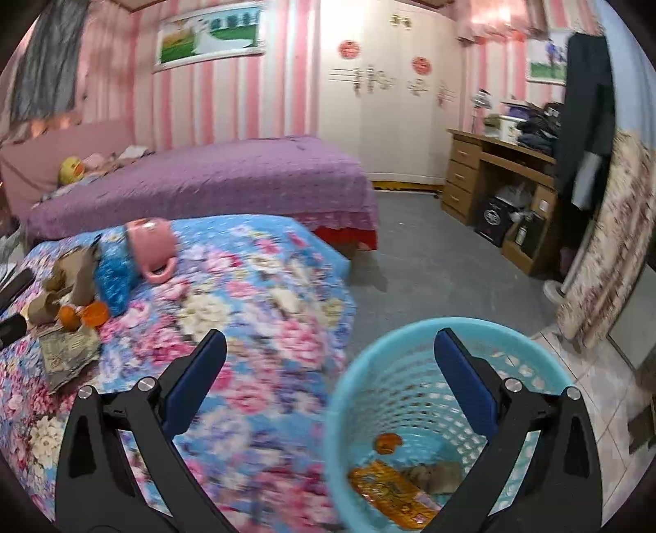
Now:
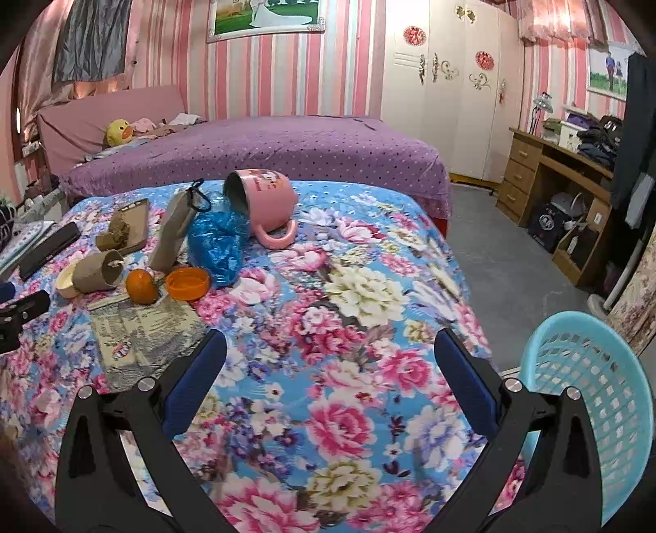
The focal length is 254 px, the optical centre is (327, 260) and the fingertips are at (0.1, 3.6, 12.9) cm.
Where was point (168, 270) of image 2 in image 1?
[86, 305]
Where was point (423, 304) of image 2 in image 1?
[244, 323]
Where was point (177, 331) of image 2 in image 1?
[84, 347]
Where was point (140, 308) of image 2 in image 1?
[69, 333]
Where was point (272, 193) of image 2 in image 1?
[151, 239]
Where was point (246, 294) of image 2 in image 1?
[129, 320]
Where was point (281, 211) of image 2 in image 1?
[162, 252]
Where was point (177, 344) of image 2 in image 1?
[83, 355]
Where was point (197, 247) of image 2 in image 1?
[100, 286]
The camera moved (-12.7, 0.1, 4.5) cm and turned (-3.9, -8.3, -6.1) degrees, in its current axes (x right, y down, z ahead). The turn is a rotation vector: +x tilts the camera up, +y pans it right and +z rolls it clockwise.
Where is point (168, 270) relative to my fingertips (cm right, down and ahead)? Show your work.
In image 1: (86, 305)
Lens distortion: too large to triangulate
Depth by eye ≈ 21.6 cm
Right of the camera ≈ -15.8 cm
Down from the camera ≈ 0.9 cm
From the fingertips = (right, down, depth) − fingertips = (-15.8, 0.9, 21.6) − (0.1, 3.6, 12.9) = (-15.9, -2.7, 8.7) cm
Between the fingers? no
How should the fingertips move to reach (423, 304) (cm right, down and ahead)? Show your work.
In image 1: (244, 323)
Lens distortion: too large to triangulate
Depth by eye ≈ 19.2 cm
Right of the camera ≈ 7.7 cm
Down from the camera ≈ 3.5 cm
From the fingertips = (right, down, depth) − fingertips = (7.7, 3.5, 19.2) − (0.1, 3.6, 12.9) = (7.6, -0.1, 6.3) cm
Between the fingers? no
